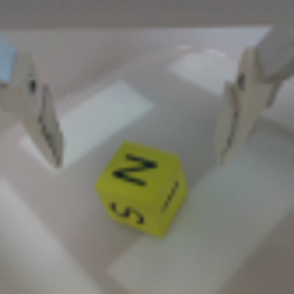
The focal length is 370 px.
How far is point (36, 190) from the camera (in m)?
0.236
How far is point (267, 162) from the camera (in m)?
0.225
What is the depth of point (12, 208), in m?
0.228
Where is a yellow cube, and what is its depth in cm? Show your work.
Pixel: (141, 187)
Edge pixels: (128, 221), (154, 152)
Apparent size = sqrt((154 - 128)^2 + (221 - 152)^2) = 74 px
Physical size: about 3.8 cm
Distance = focal length * physical size / apparent size = 370 * 3.8 / 74 = 19.0 cm
